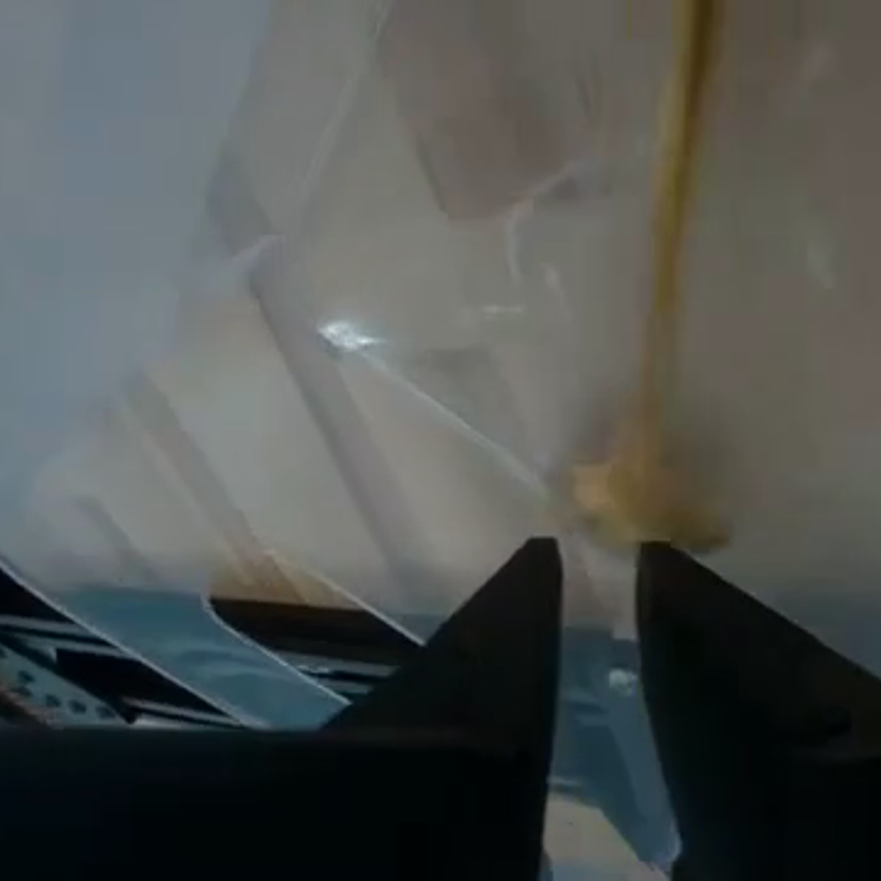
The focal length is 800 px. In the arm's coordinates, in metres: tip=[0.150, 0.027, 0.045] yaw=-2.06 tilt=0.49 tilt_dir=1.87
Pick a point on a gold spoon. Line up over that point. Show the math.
Gold spoon: pixel (674, 270)
Where the gripper would land: (706, 351)
Offset right in the image ≈ -0.008 m
Offset up in the image ≈ 0.017 m
Image right, in the arm's axes = (cos(yaw), sin(yaw)) = (cos(-2.06), sin(-2.06)) = (-0.470, -0.883)
Image up, in the arm's axes = (-sin(yaw), cos(yaw)) = (0.883, -0.470)
Move = offset right · image right + offset up · image up = -0.008 · (-0.470, -0.883) + 0.017 · (0.883, -0.470) = (0.019, -0.001) m
Goal = tip + move = (0.150, 0.027) + (0.019, -0.001) = (0.169, 0.026) m
Length of the move = √(0.019² + (-0.001)²) = 0.019 m
Lined up already (within 0.02 m)? 0.019 < 0.02, so yes
